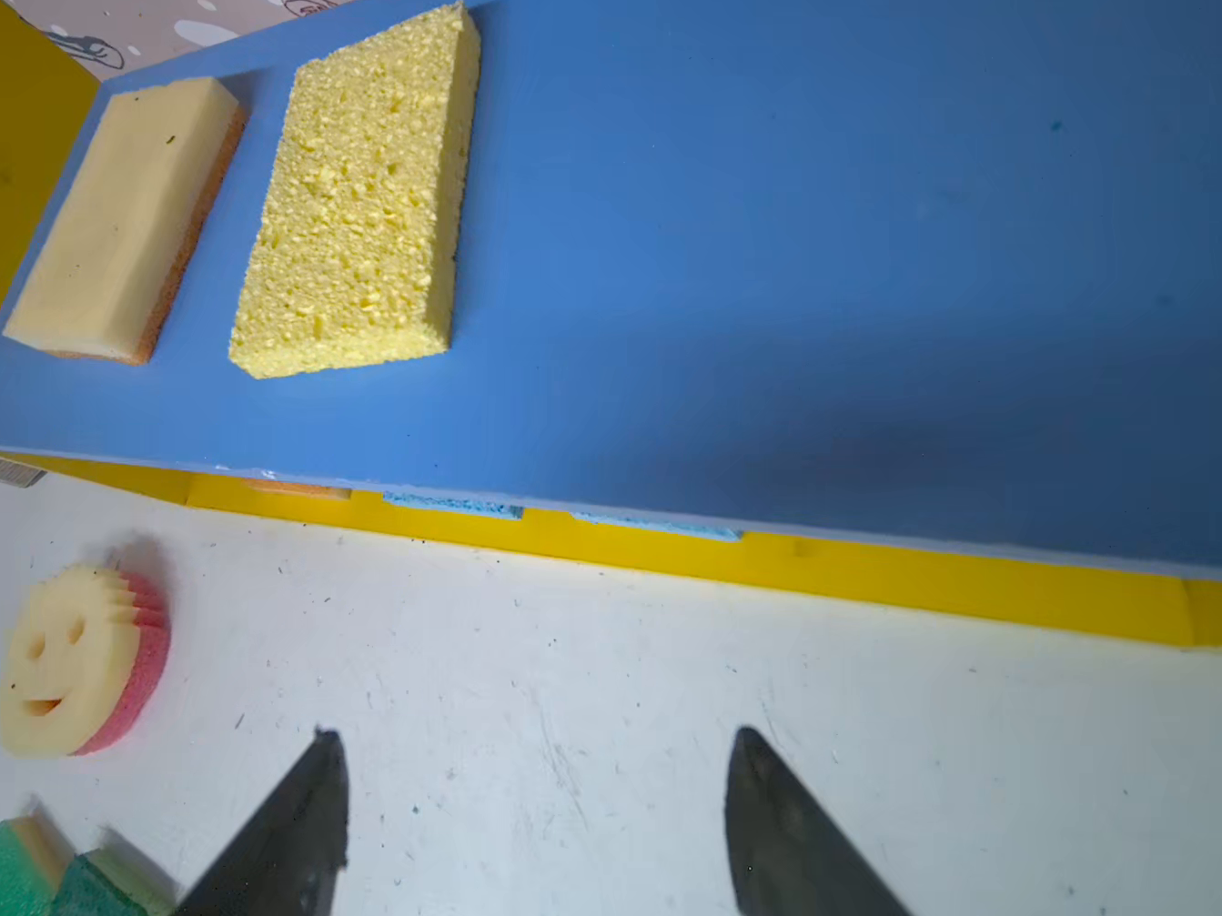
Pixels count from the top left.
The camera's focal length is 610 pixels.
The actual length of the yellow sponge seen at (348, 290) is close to 11.9 cm.
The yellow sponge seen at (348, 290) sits 18.9 cm from the camera.
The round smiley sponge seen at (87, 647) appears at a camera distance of 35.6 cm.
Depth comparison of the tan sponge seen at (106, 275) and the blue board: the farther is the tan sponge.
